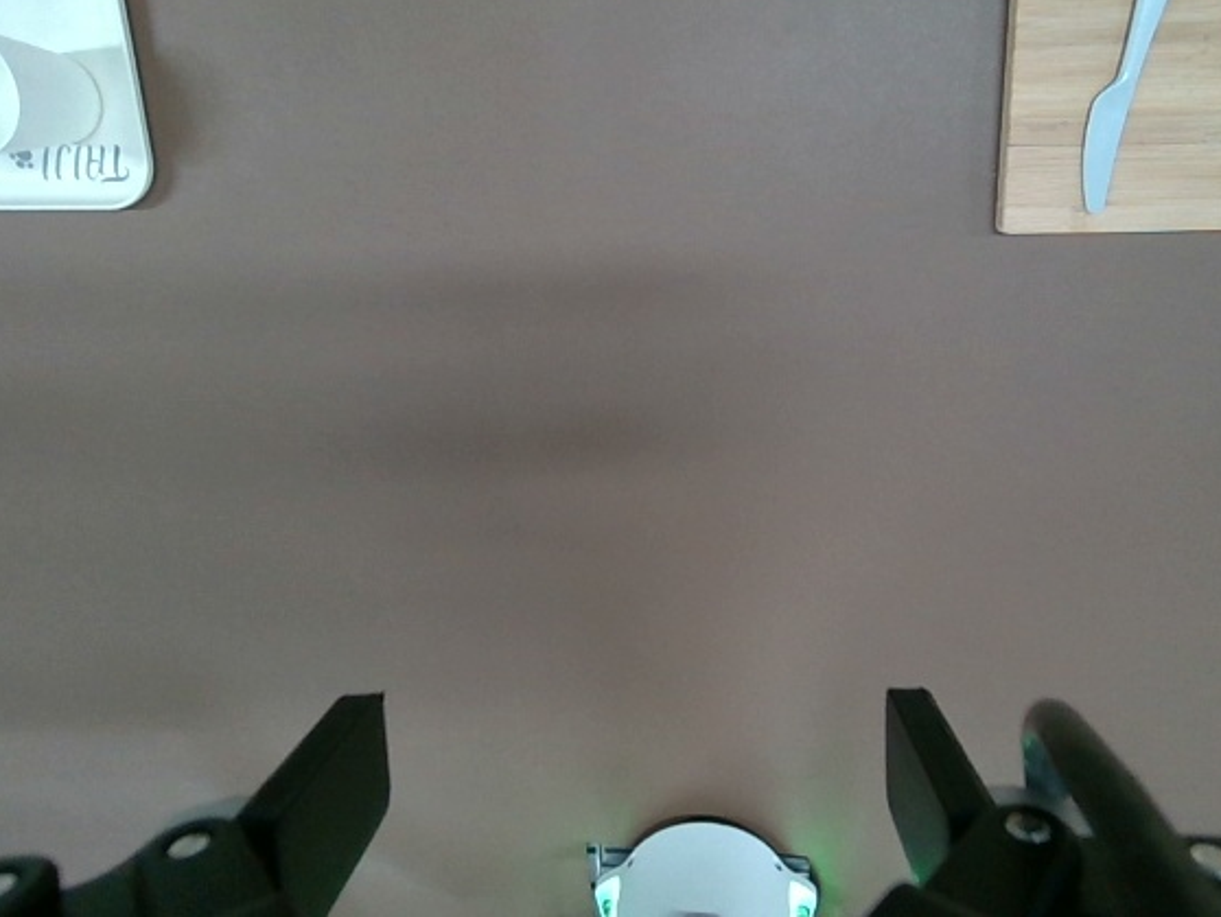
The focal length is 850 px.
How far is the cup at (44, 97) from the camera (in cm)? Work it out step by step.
Real span ≈ 5.7 cm
Opposite edges: (44, 51), (44, 145)
Span in the image = 145 - 51 = 94 px
Depth = focal length · real span / span in the image = 850 · 5.7 / 94 = 51.5 cm
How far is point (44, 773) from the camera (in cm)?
72.5
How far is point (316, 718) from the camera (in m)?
0.69
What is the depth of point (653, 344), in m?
0.59
